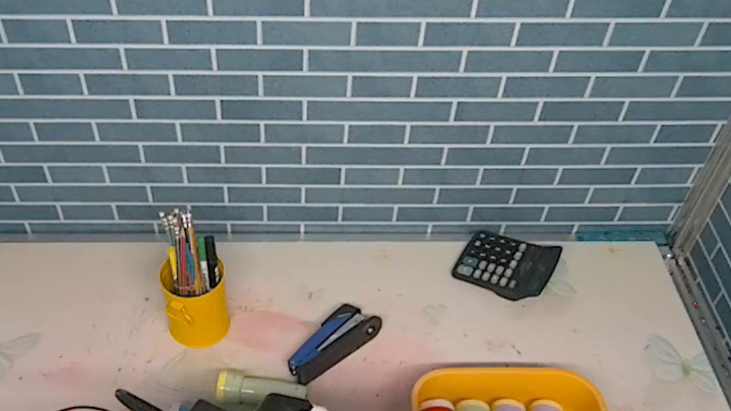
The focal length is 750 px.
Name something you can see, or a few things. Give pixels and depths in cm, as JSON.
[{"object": "pens in cup", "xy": [193, 266], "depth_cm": 105.4}, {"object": "yellow pen holder cup", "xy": [197, 321], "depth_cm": 105.3}, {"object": "blue black stapler", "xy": [348, 327], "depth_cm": 109.3}, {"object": "black desk calculator", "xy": [511, 269], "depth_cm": 117.5}]
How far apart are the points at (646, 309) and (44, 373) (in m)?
0.923
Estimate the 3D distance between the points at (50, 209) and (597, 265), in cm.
91.9
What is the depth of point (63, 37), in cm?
100.5
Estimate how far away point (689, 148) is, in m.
1.152
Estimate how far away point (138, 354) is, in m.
1.093
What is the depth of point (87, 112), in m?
1.091
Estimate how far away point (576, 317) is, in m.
1.153
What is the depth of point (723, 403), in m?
1.049
